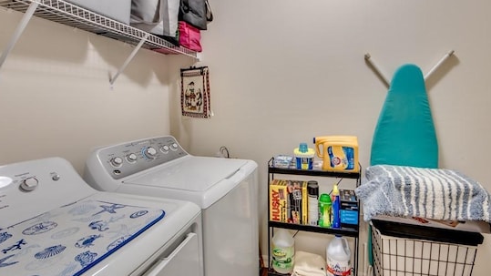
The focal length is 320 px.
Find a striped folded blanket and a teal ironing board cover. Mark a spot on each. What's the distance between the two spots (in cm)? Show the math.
Striped folded blanket: at (430, 196), depth ≈ 131.5 cm
Teal ironing board cover: at (404, 126), depth ≈ 157.9 cm
Difference across the image ≈ 28.3 cm
Depth difference = 157.9 - 131.5 = 26.4 cm
Total distance = √(difference across the image² + depth difference²) = √(28.3² + 26.4²) = 38.7 cm
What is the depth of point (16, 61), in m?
1.210
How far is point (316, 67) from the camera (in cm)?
178.8
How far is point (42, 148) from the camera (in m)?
1.294
